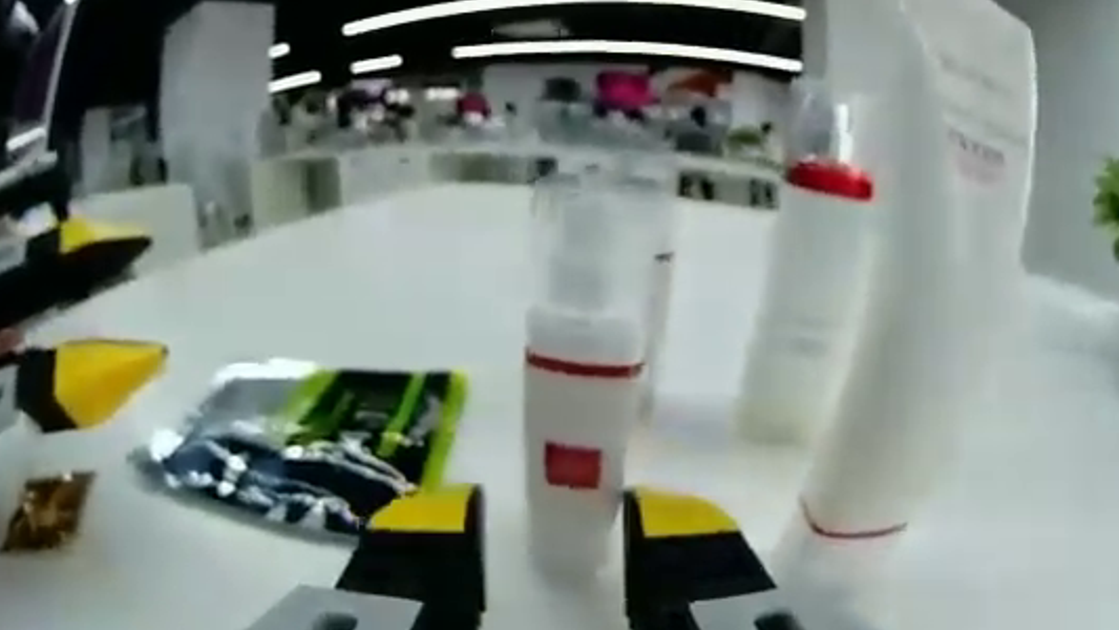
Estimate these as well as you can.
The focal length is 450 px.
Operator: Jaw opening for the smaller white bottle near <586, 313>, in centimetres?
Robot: 2.7 cm.
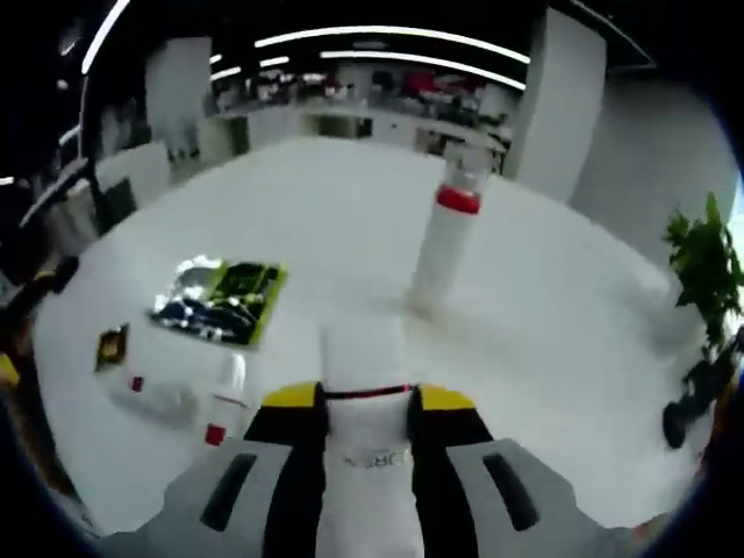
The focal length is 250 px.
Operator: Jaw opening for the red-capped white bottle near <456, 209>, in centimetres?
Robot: 3.5 cm.
